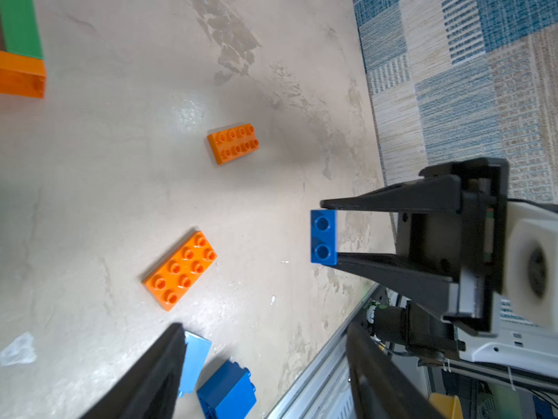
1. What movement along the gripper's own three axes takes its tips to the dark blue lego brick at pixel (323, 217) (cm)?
I'd say 3.7 centimeters right, 1.1 centimeters up and 7.2 centimeters forward.
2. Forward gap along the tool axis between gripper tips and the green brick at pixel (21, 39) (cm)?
Around 9.9 centimeters to go.
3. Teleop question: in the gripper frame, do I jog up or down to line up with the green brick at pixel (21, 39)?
To aim directly at the green brick at pixel (21, 39), the end effector must shift, in its own frame, up.
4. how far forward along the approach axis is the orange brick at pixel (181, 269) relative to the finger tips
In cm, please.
It's 9.7 centimeters.
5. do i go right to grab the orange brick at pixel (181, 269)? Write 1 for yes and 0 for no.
0
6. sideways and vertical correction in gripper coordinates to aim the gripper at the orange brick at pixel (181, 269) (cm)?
The in-plane displacement from the gripper axis to the orange brick at pixel (181, 269) amounts to 7.5 centimeters left and 5.3 centimeters down.
